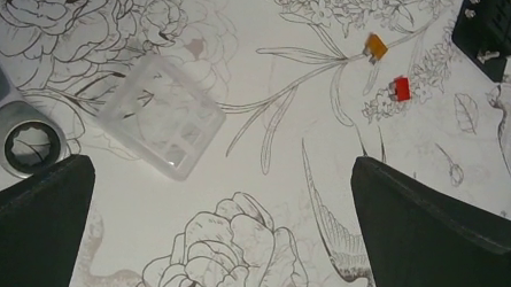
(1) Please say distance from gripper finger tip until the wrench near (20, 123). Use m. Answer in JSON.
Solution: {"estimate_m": 0.117}
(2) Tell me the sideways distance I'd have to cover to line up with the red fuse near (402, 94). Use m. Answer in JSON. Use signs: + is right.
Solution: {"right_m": 0.153}
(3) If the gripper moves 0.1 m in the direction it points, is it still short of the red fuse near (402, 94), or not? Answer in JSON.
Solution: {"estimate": true}
